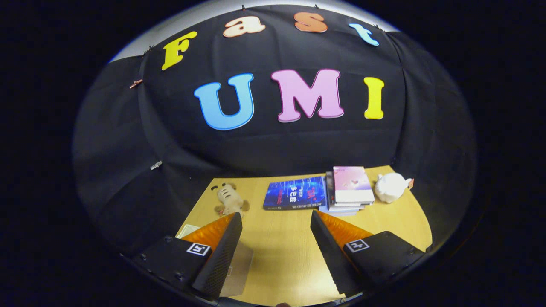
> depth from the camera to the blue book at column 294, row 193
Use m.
I'd estimate 0.599 metres.
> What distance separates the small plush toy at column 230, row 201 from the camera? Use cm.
It's roughly 58.5 centimetres from the lens.
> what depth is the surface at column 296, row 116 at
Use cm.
The depth is 66.8 centimetres.
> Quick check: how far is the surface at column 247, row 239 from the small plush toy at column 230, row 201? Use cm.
Straight line: 21.6 centimetres.
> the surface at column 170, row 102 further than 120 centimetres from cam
no
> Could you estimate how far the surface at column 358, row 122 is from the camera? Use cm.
It's about 65.0 centimetres away.
